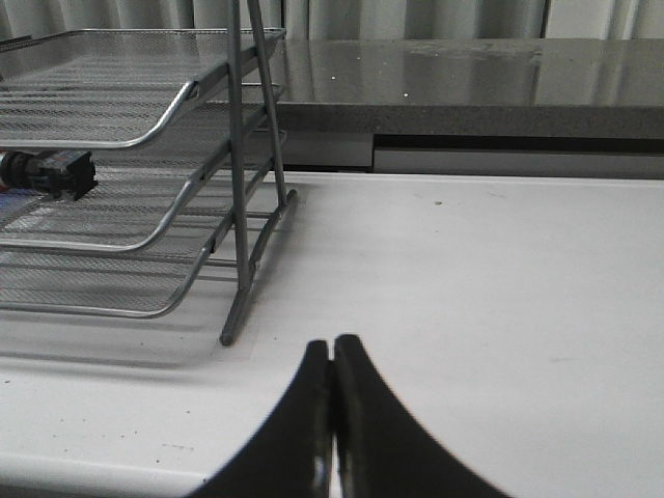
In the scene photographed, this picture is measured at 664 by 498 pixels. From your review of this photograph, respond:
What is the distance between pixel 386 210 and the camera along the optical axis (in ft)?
1.937

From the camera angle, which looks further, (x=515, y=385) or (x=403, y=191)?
(x=403, y=191)

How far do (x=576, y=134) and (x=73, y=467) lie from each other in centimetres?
60.6

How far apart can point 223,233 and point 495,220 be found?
31.2cm

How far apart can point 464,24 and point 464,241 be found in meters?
0.798

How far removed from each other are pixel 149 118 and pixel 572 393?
0.336 metres

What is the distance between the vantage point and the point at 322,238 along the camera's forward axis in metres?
0.537

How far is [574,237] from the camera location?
0.524 m

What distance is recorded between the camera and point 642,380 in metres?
0.348

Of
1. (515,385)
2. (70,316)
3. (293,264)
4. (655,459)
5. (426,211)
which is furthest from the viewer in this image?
(426,211)

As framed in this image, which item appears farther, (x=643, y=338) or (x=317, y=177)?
(x=317, y=177)

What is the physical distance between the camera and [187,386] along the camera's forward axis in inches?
13.85

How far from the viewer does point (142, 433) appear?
31.8 cm

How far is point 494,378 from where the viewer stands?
35.2 centimetres

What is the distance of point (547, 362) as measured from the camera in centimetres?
36.4

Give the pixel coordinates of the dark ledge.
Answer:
(467, 87)

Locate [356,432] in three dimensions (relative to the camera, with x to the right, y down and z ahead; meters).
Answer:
(0.004, 0.029, 0.076)

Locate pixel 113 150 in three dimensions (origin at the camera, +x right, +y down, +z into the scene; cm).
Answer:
(-12.9, -5.2, 30.9)
